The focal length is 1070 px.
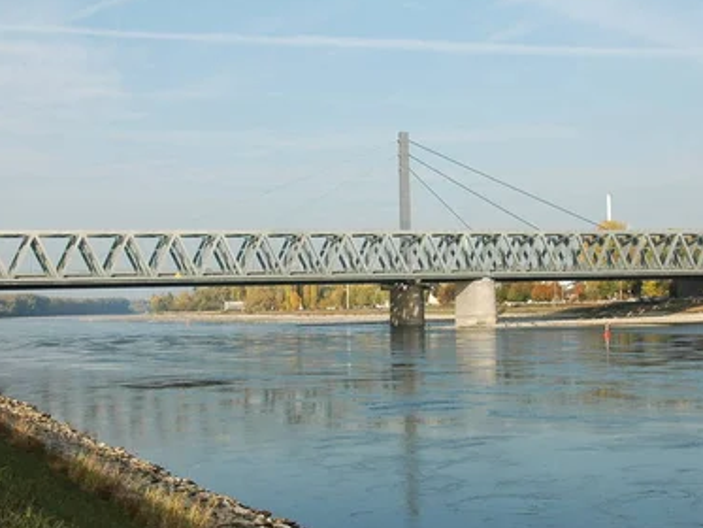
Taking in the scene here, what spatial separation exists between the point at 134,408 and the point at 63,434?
12.4 metres

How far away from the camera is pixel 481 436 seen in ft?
103

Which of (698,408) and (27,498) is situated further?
(698,408)

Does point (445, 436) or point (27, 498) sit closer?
point (27, 498)

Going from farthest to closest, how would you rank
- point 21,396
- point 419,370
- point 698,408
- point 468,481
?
point 419,370 → point 21,396 → point 698,408 → point 468,481

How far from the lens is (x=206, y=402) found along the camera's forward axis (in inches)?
1746

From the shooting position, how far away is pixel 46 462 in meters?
20.8

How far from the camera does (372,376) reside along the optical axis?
184 feet

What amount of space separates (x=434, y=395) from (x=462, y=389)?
9.40 ft

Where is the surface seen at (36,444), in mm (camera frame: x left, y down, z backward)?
(7043, 4036, -24004)

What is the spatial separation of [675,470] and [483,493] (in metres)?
5.26

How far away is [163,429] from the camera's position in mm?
35504

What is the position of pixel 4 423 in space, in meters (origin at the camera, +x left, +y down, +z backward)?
(8.97, 4.13, -27.78)

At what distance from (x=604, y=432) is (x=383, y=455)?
749 cm

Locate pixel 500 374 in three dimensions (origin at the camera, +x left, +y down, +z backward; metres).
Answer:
(-7.70, 5.71, -54.94)

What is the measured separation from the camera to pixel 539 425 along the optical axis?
33.8 m

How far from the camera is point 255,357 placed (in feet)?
260

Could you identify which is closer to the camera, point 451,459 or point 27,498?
point 27,498

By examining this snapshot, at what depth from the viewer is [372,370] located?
60.4m

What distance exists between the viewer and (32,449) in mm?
22921

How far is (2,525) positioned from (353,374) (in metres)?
47.5

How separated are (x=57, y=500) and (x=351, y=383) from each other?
37449mm

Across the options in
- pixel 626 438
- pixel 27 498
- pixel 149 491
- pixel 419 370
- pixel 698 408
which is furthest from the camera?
pixel 419 370
